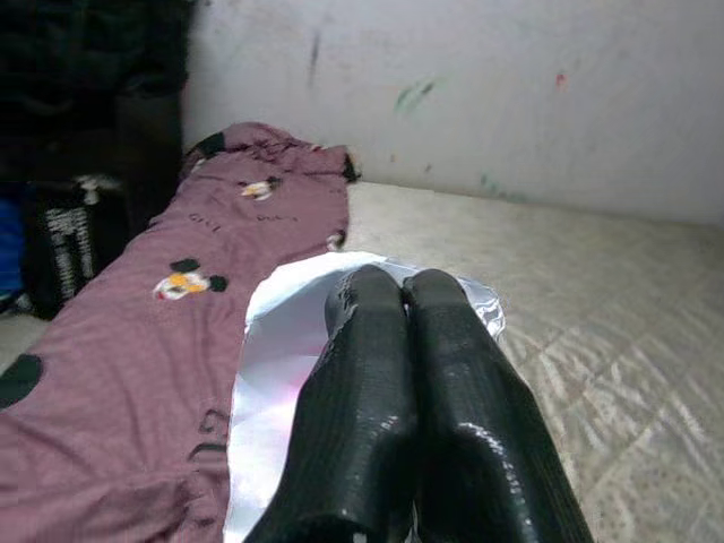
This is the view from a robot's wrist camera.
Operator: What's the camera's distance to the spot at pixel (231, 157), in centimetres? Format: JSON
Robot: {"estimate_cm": 129.5}
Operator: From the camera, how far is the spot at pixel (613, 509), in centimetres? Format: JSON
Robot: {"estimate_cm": 54.6}
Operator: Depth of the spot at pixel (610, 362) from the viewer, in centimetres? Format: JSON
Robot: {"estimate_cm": 79.7}
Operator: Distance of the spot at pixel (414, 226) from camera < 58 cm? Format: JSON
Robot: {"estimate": false}
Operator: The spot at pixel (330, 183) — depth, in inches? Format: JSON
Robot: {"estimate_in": 50.1}
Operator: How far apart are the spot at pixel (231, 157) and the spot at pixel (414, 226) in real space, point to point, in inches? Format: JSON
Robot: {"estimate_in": 21.8}
